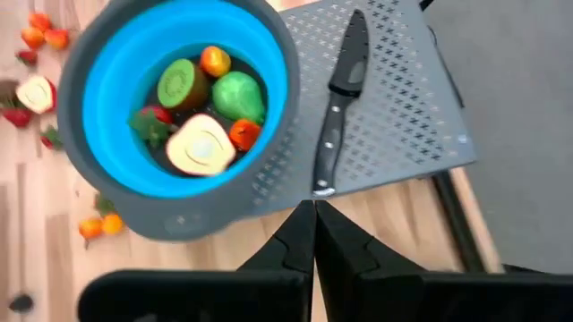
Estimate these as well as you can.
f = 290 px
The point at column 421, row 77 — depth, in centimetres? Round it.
Maybe 30 cm.
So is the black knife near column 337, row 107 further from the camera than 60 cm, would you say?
no
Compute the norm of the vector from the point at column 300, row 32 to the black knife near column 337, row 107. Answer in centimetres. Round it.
Straight line: 10 cm.
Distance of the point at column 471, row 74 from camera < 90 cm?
no
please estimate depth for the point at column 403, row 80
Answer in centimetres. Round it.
Around 30 cm.
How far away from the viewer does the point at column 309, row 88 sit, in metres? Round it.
The camera is 0.31 m from the point at column 309, row 88.
